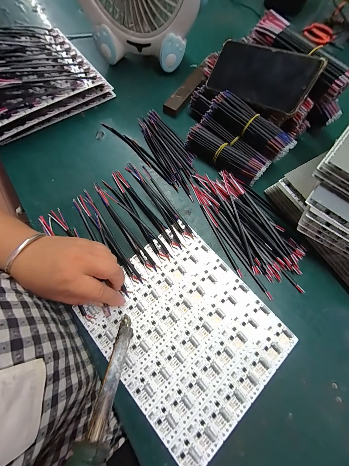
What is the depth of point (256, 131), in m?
0.280
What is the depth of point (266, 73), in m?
0.281
